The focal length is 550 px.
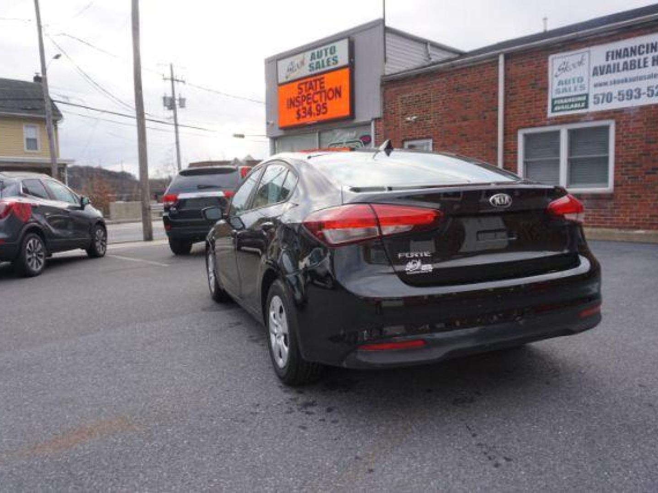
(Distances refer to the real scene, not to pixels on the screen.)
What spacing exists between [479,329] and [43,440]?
234cm

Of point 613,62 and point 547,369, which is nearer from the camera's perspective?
point 547,369

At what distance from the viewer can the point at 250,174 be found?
504 cm

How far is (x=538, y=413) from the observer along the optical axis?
2.96m

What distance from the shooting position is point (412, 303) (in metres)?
2.75

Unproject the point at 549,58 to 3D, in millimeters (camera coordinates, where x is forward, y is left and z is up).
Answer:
(11103, -4501, 3829)

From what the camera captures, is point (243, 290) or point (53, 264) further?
point (53, 264)

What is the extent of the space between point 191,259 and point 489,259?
791cm

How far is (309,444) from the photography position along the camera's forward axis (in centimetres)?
274

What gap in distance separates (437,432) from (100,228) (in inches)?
374

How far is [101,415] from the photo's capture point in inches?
125

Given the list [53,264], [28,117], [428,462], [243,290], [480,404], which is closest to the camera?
[428,462]

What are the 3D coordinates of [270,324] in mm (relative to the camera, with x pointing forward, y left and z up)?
(3718, 393, -527)

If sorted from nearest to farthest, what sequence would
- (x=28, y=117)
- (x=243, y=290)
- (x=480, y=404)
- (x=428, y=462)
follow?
(x=428, y=462) → (x=480, y=404) → (x=243, y=290) → (x=28, y=117)

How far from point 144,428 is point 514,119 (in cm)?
1093

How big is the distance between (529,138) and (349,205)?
33.3 ft

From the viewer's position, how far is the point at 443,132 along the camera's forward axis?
1349cm

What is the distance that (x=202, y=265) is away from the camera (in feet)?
30.1

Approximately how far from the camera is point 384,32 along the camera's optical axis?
601 inches

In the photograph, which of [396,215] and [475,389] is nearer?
[396,215]

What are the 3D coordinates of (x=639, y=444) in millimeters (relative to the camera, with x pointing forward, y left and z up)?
(2594, -1482, -945)

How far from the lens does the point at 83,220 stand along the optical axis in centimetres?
1003

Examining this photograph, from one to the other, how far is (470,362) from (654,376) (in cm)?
113
